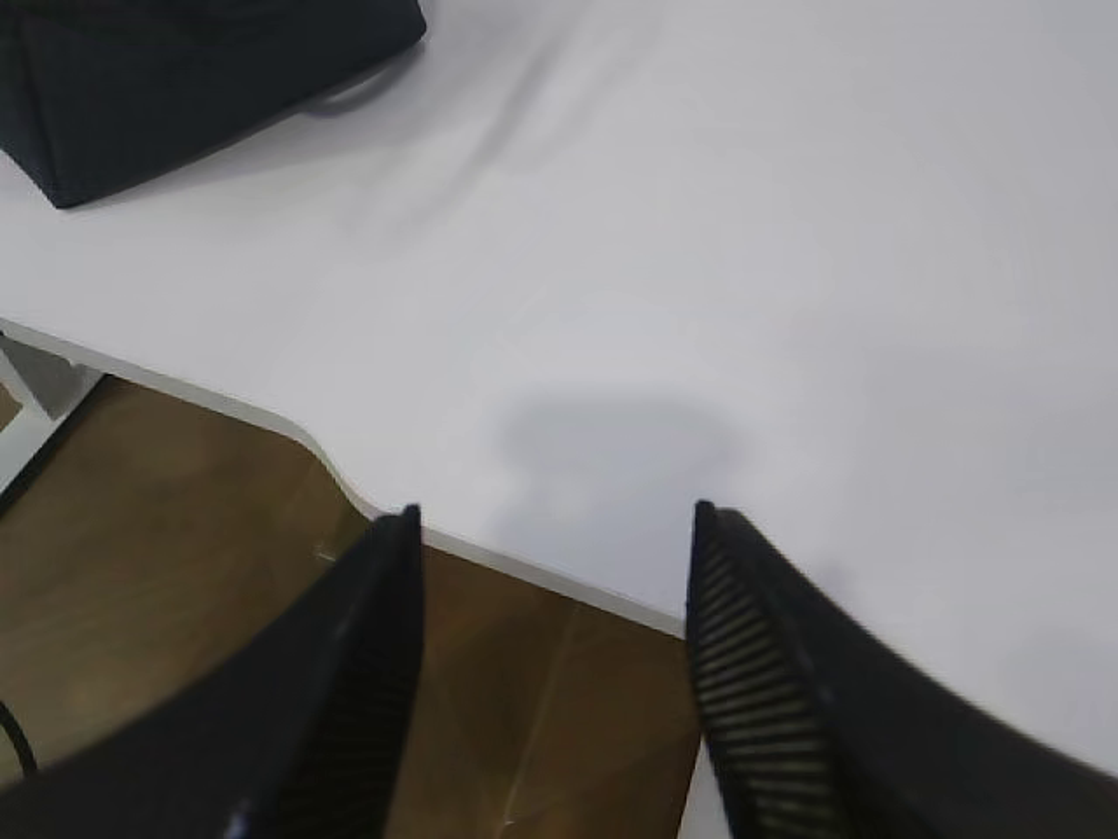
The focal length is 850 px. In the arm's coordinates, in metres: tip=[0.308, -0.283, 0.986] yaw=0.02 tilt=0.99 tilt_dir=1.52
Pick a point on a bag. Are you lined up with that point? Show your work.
Bag: at (175, 70)
Spot straight below the gripper: (480, 778)
Gap right in the image ≈ -0.154 m
Gap up in the image ≈ 0.300 m
Image right, in the arm's axes = (cos(yaw), sin(yaw)) = (cos(0.02), sin(0.02)) = (1.000, 0.020)
Image up, in the arm's axes = (-sin(yaw), cos(yaw)) = (-0.020, 1.000)
Move = gap right × image right + gap up × image up = -0.154 × (1.000, 0.020) + 0.300 × (-0.020, 1.000) = (-0.160, 0.297) m
New position = tip + move = (0.308, -0.283) + (-0.160, 0.297) = (0.148, 0.014) m
Distance to move = √((-0.160)² + 0.297²) = 0.337 m
Lined up (within 0.02 m)? 0.337 ≥ 0.02, so no
